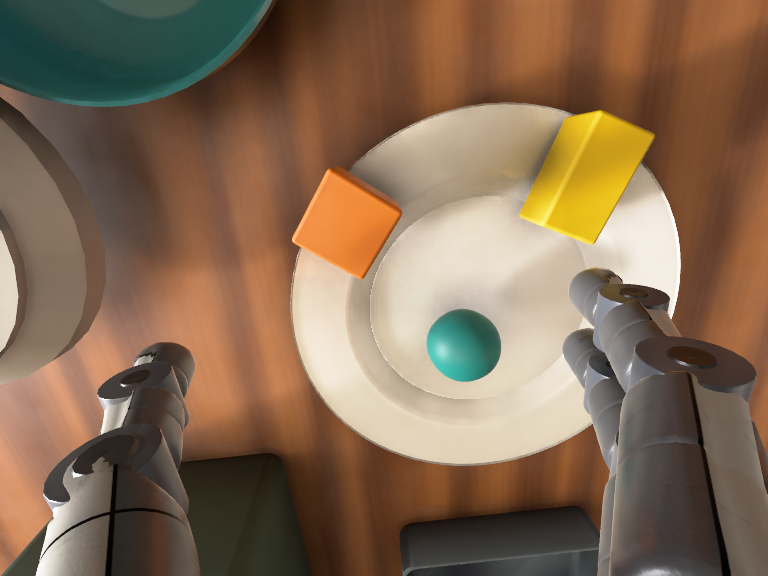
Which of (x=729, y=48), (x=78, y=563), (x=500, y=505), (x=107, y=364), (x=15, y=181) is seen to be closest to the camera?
(x=78, y=563)

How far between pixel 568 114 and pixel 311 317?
16.5cm

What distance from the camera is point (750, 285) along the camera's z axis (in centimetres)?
22.4

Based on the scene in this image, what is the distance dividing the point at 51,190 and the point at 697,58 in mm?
300

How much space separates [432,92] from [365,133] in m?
0.039

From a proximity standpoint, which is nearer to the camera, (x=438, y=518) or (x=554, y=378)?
(x=554, y=378)

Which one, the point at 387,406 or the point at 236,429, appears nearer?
the point at 387,406

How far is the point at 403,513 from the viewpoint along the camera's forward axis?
0.921ft

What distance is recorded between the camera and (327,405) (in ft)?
0.723

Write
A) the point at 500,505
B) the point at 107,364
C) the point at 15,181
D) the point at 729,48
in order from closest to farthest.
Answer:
the point at 15,181
the point at 729,48
the point at 107,364
the point at 500,505

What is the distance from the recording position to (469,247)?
0.668ft

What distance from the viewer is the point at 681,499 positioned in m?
0.042

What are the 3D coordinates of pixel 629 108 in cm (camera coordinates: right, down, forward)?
(12.8, -9.4, 18.6)

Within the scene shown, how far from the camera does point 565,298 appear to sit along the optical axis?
217 millimetres

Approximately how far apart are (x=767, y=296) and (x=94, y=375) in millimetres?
432

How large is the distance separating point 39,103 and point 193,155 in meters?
0.074

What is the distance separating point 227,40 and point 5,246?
118 mm

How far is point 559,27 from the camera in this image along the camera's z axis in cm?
17.3

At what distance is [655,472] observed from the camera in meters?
0.047

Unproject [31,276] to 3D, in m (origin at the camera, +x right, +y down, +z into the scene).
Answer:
(-0.137, -0.004, 0.139)

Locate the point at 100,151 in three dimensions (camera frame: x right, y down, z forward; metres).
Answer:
(-0.146, -0.070, 0.184)

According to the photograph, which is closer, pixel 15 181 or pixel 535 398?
pixel 15 181

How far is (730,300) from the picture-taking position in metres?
0.227
